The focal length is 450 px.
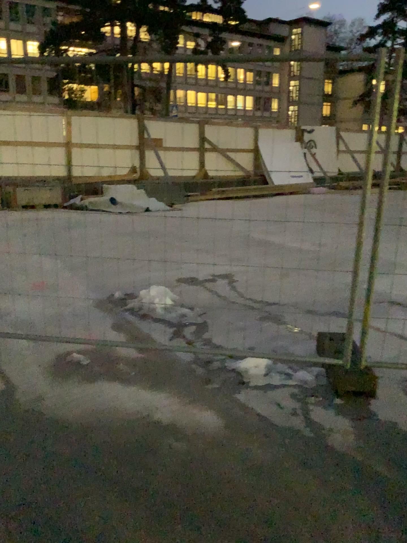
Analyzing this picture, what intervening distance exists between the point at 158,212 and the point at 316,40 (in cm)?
130

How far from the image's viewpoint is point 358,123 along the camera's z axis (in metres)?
2.51

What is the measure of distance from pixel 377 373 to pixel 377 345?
0.59ft

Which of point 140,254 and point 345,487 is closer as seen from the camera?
point 345,487

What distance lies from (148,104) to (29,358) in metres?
1.91

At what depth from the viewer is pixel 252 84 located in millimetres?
2516

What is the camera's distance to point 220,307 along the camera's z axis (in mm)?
4160

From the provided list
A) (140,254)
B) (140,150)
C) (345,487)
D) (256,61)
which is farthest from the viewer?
(140,254)

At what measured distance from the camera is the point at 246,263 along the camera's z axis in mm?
2771

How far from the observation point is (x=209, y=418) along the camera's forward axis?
2.53 meters

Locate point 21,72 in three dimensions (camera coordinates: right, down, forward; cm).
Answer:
(-109, -116, 270)

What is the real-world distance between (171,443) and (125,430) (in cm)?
27

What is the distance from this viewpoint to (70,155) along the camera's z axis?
2.77 meters

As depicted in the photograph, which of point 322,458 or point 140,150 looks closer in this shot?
point 322,458

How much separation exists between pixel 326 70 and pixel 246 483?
217 cm

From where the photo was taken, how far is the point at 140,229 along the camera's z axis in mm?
2850

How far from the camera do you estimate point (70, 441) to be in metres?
2.30

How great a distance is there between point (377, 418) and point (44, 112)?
2.65m

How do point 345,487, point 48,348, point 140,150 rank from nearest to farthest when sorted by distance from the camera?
point 345,487, point 140,150, point 48,348

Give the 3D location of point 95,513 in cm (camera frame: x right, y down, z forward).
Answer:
(-45, 103, 187)

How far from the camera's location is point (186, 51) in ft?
8.28

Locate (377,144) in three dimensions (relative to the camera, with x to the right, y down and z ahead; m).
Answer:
(0.98, -0.68, 2.52)

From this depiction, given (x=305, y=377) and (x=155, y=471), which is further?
(x=305, y=377)
